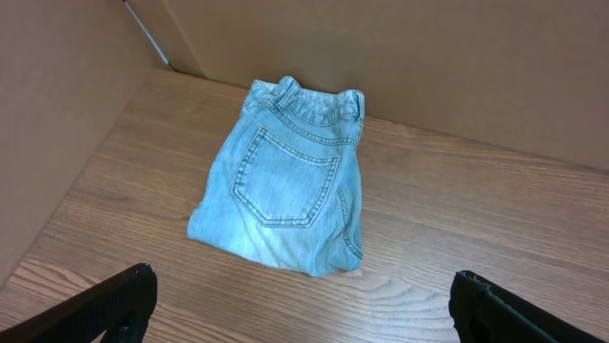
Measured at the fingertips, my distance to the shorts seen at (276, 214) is 0.314 meters.
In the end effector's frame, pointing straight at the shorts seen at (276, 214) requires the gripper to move down.
